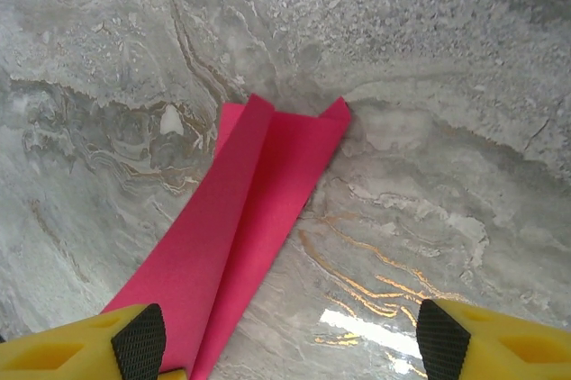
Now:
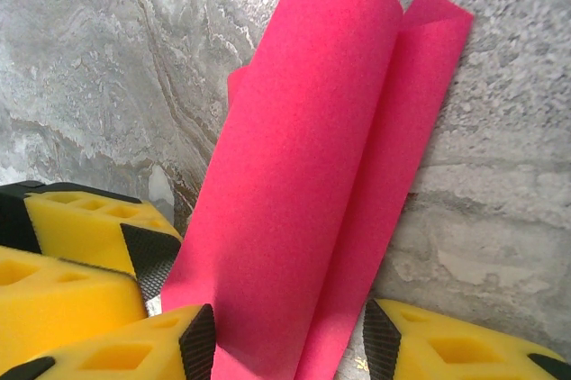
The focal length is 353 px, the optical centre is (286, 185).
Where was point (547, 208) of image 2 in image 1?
[420, 100]
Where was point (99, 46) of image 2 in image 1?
[123, 14]
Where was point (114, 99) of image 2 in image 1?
[134, 56]
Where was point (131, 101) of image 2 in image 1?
[151, 57]
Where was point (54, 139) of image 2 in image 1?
[63, 94]
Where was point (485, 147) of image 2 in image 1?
[392, 70]
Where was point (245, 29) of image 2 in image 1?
[251, 3]
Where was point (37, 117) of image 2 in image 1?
[45, 76]
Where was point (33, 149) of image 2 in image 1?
[36, 106]
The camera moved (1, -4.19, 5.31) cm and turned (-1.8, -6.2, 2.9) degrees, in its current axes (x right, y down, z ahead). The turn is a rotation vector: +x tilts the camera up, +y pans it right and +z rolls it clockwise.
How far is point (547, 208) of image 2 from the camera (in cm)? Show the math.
Same point in image 1: (420, 100)
Lens distortion: small
Without the rotation = (420, 100) rotated by (1.8, 6.2, -2.9) degrees = (462, 76)
Shift in y = 76 - 208 = -132 px
Pixels from centre = 76 - 185 = -109 px
Depth = (focal length * move down - pixels from centre * move ahead) / shift = (353 * (-4.19) - (-109) * 5.31) / (-132) = (-1479.07 - (-578.79)) / (-132) = -900.28 / (-132) = 6.8 cm
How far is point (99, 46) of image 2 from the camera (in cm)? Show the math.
Same point in image 1: (123, 14)
Lens distortion: small
Without the rotation = (123, 14) rotated by (1.8, 6.2, -2.9) degrees = (157, 15)
Shift in x = 157 - 99 = 58 px
Pixels from centre = 157 - 286 = -129 px
Depth = (focal length * move right - pixels from centre * move ahead) / shift = (353 * 1 - (-129) * 5.31) / 58 = (353 - (-684.99)) / 58 = 1037.99 / 58 = 17.9 cm
